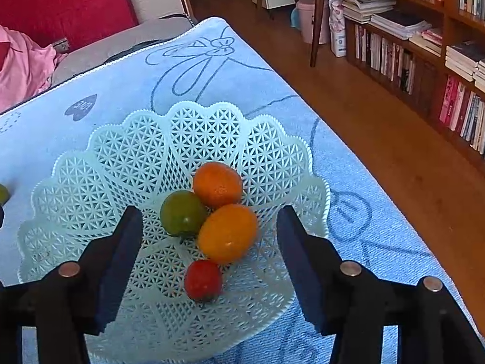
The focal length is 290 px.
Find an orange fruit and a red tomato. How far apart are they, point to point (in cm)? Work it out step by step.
Orange fruit: at (227, 234), depth ≈ 18.1 cm
Red tomato: at (203, 275), depth ≈ 17.1 cm
Difference in the image plane ≈ 2.9 cm
Depth difference = 18.1 - 17.1 = 1.0 cm
Distance = sqrt(difference in the image plane^2 + depth difference^2) = sqrt(2.9^2 + 1.0^2) = 3.1 cm
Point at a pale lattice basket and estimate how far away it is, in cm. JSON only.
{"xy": [137, 160], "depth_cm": 27.1}
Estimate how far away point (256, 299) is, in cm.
14.9
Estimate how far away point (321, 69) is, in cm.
177.4
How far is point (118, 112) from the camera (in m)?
0.40
